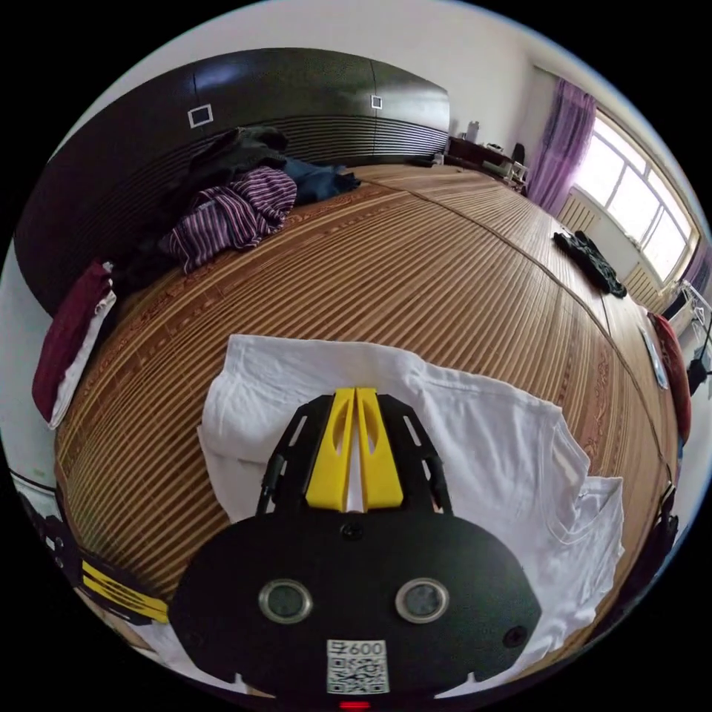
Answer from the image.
[request] The spot at pixel (441, 216) and the spot at pixel (353, 315): which one is nearer to the camera?
1) the spot at pixel (353, 315)
2) the spot at pixel (441, 216)
[reply] 1)
[request] The spot at pixel (511, 513) and the spot at pixel (418, 187): which one is nearer to the camera?
1) the spot at pixel (418, 187)
2) the spot at pixel (511, 513)
[reply] 2)
[request] The spot at pixel (498, 337) and the spot at pixel (532, 437): which one is nearer to the camera?
1) the spot at pixel (498, 337)
2) the spot at pixel (532, 437)
[reply] 2)
[request] Tell me the distance from the viewpoint to the spot at pixel (486, 351).
1) 132 mm
2) 66 mm
3) 264 mm
[reply] 3)
[request] I need the actual distance from the spot at pixel (511, 513) to the spot at pixel (498, 337), not the on-screen one.
1) 249 mm
2) 455 mm
[reply] 1)
[request] Say how far the spot at pixel (441, 216) is from the spot at pixel (418, 187).
1) 531 mm
2) 372 mm
3) 260 mm
[reply] 3)
